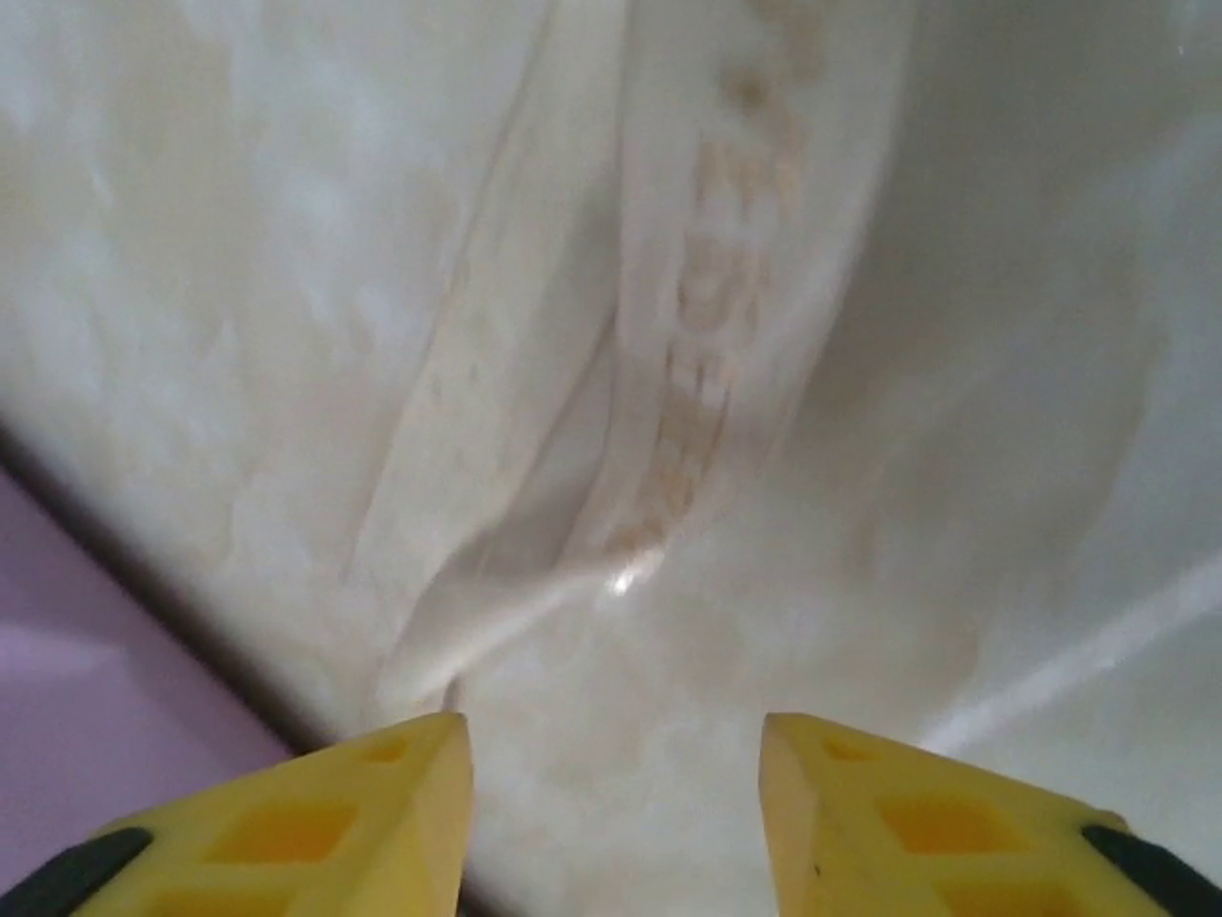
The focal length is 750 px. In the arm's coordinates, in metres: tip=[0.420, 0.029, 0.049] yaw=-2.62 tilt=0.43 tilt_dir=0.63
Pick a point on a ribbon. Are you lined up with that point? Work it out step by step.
Ribbon: pixel (688, 383)
Going straight down, the gripper lands at: (710, 580)
Gap right in the image ≈ -0.005 m
Gap up in the image ≈ 0.034 m
Image right, in the arm's axes = (cos(yaw), sin(yaw)) = (cos(-2.62), sin(-2.62)) = (-0.867, -0.498)
Image up, in the arm's axes = (-sin(yaw), cos(yaw)) = (0.498, -0.867)
Move = gap right * image right + gap up * image up = -0.005 * (-0.867, -0.498) + 0.034 * (0.498, -0.867) = (0.021, -0.027) m
New position = tip + move = (0.420, 0.029) + (0.021, -0.027) = (0.441, 0.002) m
Length of the move = sqrt(0.021^2 + (-0.027)^2) = 0.034 m
Lined up (within 0.02 m)? 0.034 >= 0.02, so no
